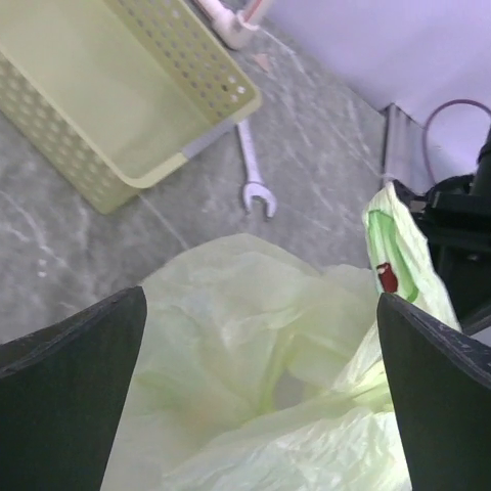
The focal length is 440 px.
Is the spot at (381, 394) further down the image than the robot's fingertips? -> Yes.
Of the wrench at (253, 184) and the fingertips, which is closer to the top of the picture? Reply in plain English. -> The wrench at (253, 184) is closer to the top edge than the fingertips.
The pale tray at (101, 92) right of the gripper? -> No.
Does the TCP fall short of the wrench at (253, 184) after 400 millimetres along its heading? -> No.
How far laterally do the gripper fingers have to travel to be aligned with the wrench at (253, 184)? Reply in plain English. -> Something like 28 millimetres to the left.
